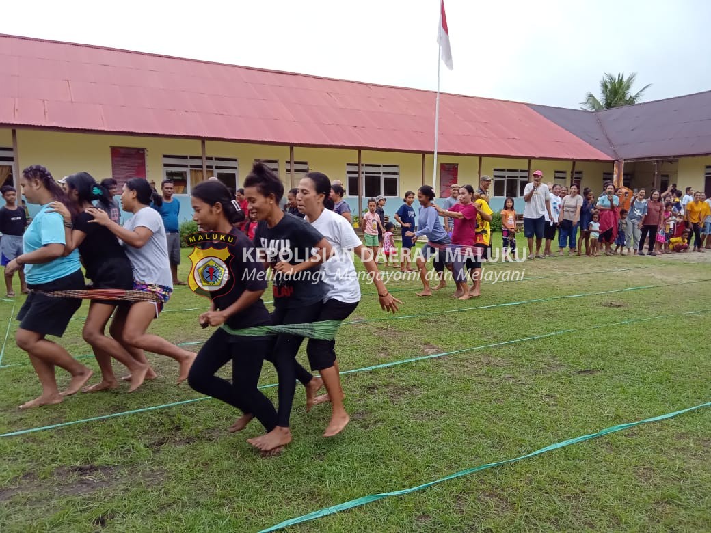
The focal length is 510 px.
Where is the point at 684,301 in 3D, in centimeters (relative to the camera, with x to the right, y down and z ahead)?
(449, 48, 692)

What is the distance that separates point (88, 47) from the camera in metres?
16.6

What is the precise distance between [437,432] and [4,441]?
8.60 ft

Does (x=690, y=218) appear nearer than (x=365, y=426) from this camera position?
No

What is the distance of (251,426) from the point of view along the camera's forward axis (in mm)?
3293

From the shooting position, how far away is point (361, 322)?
5.98 metres

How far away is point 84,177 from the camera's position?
369 cm

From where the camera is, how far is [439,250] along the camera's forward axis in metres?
7.54

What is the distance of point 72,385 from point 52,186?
58.3 inches

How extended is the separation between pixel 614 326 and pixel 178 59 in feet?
57.4

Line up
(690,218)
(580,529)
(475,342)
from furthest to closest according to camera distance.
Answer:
(690,218) → (475,342) → (580,529)

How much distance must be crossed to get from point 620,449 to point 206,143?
52.7 ft

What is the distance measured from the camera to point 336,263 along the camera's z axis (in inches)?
129

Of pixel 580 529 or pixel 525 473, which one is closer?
pixel 580 529

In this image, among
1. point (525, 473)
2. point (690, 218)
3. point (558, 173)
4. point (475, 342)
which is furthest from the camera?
point (558, 173)

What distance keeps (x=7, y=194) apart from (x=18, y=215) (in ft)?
1.10

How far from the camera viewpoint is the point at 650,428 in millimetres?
3121

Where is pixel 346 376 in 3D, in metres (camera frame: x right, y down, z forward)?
(-0.08, 0.90, 4.13)

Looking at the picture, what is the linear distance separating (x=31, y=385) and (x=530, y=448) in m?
3.72

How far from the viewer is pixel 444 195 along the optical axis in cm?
2170

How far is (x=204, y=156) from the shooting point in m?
15.5

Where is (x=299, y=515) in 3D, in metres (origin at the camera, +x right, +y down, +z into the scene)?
(-0.26, 1.15, 2.34)

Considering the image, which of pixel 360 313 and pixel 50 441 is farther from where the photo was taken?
pixel 360 313
